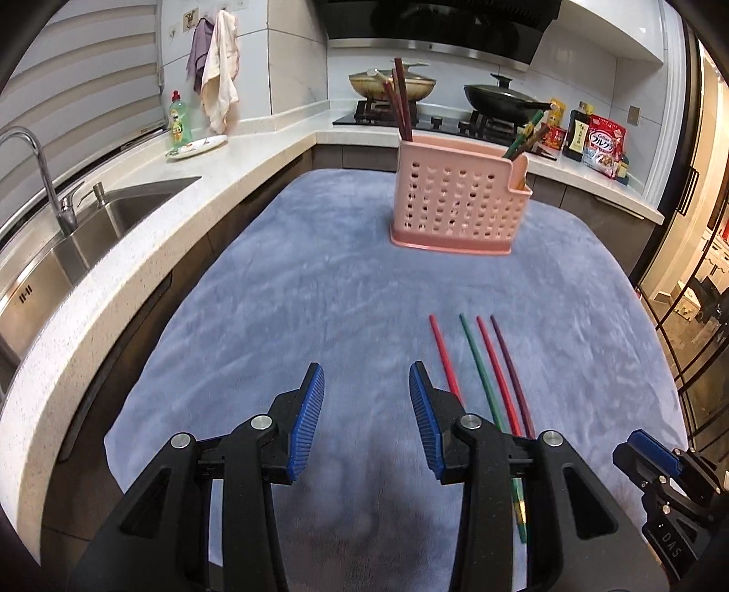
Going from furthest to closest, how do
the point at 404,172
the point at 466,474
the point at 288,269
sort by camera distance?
the point at 288,269 > the point at 404,172 > the point at 466,474

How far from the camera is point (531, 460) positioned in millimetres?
62

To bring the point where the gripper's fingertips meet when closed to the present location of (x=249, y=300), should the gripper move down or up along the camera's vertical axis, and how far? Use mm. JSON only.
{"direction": "up", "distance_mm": 29}

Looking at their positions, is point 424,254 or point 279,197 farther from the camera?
point 279,197

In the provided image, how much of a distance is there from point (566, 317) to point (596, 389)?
0.106 m

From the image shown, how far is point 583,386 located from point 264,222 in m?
0.488

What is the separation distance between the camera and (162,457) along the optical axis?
0.055 metres

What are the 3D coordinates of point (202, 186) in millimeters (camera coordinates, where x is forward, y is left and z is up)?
(410, 290, 193)

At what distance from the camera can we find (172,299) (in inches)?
12.47

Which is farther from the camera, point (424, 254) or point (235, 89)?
point (235, 89)

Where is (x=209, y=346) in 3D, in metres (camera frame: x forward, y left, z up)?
(0.247, 0.156, -0.051)

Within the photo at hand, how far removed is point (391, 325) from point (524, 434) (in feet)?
0.551

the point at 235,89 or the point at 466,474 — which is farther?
the point at 235,89

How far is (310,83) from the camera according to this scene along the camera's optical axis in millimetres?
882

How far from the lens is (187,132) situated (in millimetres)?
704

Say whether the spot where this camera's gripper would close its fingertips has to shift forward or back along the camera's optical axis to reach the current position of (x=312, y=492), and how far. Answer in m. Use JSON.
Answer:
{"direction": "forward", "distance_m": 0.033}

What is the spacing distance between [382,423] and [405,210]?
253 mm

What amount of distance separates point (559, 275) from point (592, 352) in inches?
5.58

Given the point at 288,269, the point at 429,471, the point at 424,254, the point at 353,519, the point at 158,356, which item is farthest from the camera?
the point at 424,254

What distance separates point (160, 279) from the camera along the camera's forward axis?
28.7 cm

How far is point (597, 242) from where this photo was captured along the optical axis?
442 millimetres

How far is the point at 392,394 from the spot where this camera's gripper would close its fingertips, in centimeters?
10.9

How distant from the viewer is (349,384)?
0.757ft

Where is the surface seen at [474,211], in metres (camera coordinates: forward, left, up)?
(0.328, -0.139, 0.108)

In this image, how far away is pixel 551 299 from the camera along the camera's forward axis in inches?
12.36

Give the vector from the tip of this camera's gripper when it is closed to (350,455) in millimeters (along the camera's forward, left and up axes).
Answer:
(56, 11, -86)

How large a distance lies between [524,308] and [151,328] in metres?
0.465
